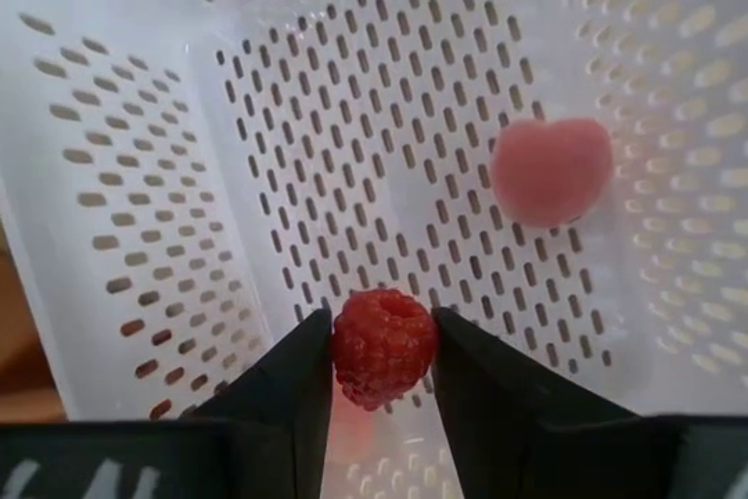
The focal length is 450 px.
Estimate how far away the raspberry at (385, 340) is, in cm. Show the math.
Actual size ≈ 2.5 cm
Opposite edges: (385, 289), (385, 404)
Apparent size = 404 − 289 = 115 px
Distance from the camera = focal length × actual size ÷ apparent size = 450 × 2.5 ÷ 115 = 9.8 cm
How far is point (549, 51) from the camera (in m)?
0.142
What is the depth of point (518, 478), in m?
0.062
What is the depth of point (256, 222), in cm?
16.7
